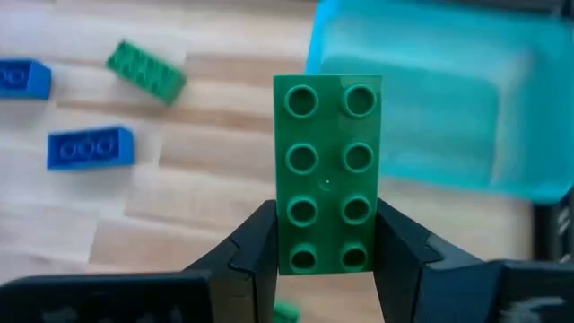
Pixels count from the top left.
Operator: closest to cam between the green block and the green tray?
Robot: green block
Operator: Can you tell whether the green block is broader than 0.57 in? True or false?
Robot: True.
